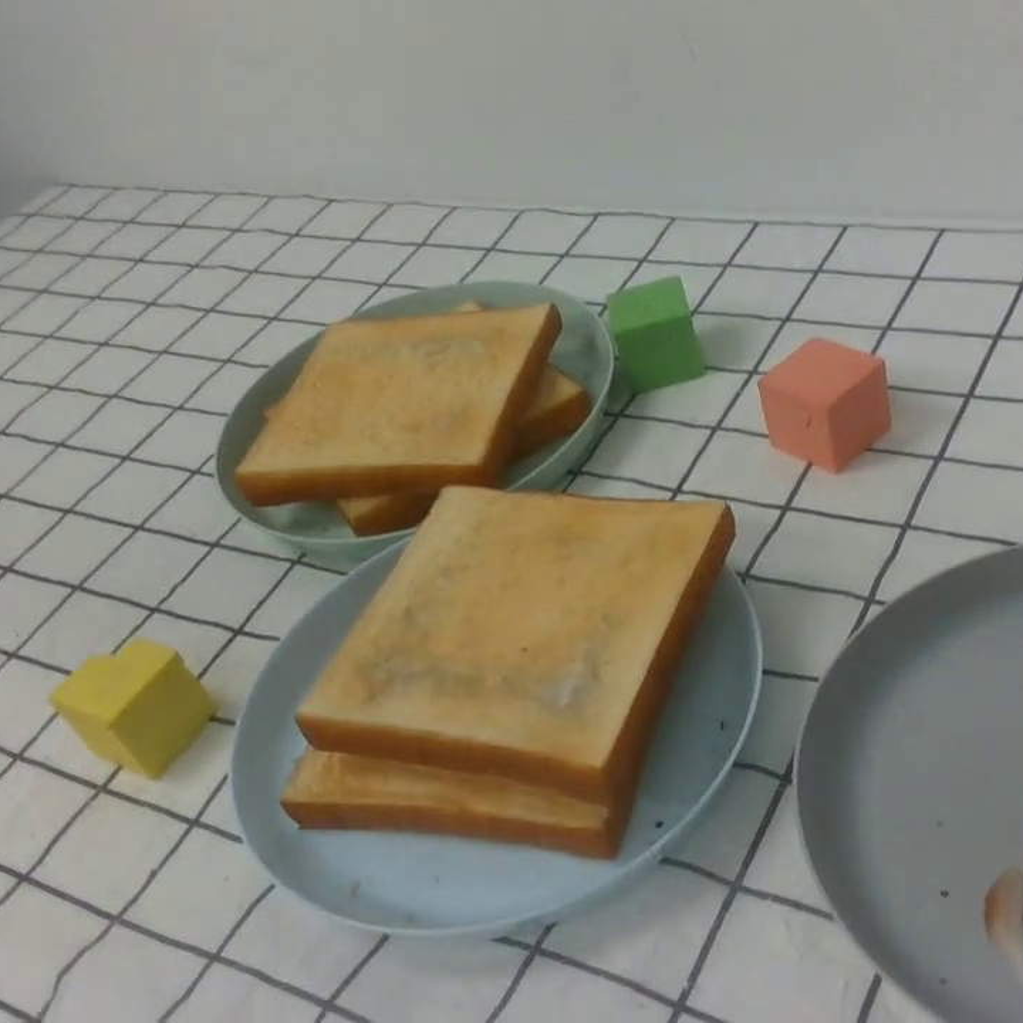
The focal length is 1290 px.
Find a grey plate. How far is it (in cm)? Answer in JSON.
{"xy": [944, 715], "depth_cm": 40.7}
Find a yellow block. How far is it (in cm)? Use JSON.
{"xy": [135, 705], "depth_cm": 46.3}
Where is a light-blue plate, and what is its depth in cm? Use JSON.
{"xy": [425, 885], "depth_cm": 41.1}
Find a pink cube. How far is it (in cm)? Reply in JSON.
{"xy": [823, 392], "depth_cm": 49.0}
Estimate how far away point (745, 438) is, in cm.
53.7
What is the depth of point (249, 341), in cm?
70.4
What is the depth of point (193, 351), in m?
0.711
